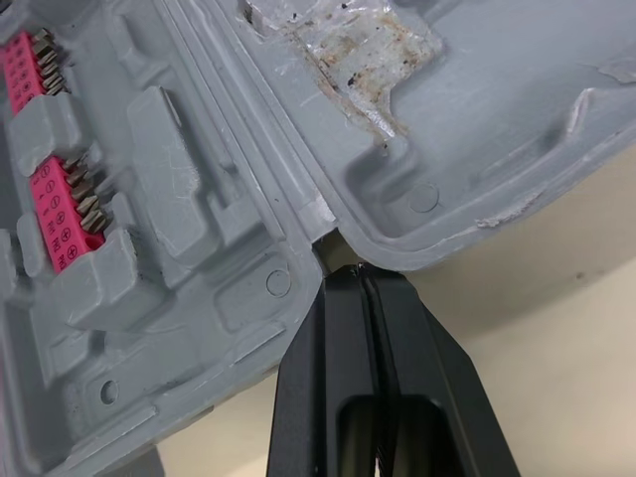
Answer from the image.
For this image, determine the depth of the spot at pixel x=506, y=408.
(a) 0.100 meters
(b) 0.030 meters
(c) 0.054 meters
(a) 0.100 meters

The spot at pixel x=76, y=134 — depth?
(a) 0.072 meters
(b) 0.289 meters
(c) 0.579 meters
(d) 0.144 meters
(d) 0.144 meters

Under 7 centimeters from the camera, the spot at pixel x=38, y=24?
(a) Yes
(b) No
(b) No

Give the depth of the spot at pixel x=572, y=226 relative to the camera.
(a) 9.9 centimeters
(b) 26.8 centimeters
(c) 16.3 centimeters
(a) 9.9 centimeters

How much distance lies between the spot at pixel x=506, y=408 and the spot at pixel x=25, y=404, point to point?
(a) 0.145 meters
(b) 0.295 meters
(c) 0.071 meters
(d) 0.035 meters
(a) 0.145 meters

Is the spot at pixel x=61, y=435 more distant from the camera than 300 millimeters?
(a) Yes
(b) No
(b) No

